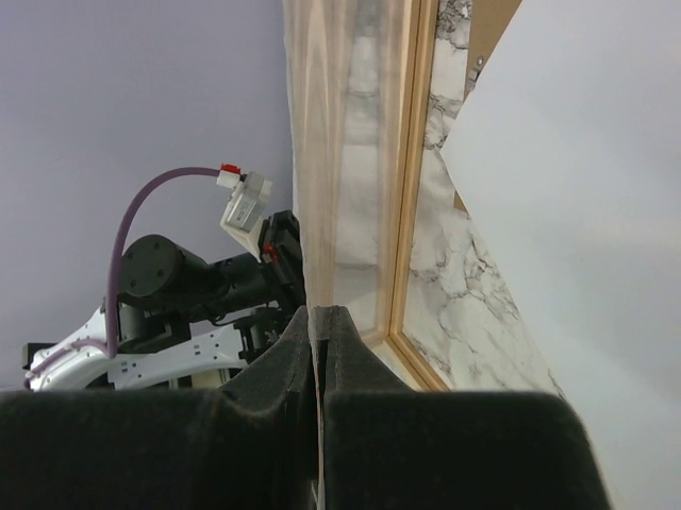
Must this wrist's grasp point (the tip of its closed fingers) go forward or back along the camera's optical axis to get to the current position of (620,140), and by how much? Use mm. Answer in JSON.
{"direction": "forward", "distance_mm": 54}

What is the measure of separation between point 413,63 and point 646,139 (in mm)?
201

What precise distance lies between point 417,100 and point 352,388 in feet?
1.06

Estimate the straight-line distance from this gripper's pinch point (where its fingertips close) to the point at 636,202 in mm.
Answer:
164

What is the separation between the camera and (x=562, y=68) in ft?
0.74

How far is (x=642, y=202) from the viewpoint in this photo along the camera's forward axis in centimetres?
19.8

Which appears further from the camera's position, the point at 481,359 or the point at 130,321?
the point at 130,321

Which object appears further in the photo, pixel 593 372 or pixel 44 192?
pixel 44 192

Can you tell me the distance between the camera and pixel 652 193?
7.59 inches

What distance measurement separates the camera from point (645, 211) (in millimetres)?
197

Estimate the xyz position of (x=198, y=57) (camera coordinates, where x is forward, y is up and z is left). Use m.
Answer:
(0.698, 0.336, 0.244)

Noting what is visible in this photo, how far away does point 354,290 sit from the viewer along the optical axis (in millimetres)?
445

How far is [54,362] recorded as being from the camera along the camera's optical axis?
0.50m

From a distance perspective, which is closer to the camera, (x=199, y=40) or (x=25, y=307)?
(x=199, y=40)

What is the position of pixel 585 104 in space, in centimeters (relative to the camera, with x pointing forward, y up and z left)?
(21.7, 8.0, -12.8)

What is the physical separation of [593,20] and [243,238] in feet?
0.96

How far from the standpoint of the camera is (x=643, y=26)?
186mm

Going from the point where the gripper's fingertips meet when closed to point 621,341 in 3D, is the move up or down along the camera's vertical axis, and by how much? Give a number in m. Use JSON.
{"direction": "down", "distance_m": 0.025}

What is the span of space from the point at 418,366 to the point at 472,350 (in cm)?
9.7

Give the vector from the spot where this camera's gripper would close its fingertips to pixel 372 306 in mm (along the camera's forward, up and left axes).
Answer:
(310, -34, -39)

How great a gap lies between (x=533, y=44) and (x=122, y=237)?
1.055ft

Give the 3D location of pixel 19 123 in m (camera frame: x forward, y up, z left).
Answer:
(0.654, 0.212, 0.513)

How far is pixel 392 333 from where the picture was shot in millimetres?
467

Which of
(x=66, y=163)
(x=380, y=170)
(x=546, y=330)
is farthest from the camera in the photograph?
(x=66, y=163)

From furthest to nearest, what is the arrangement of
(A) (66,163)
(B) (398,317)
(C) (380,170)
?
(A) (66,163) → (B) (398,317) → (C) (380,170)

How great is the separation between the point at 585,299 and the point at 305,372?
0.21 meters

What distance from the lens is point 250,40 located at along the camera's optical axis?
28.01 inches
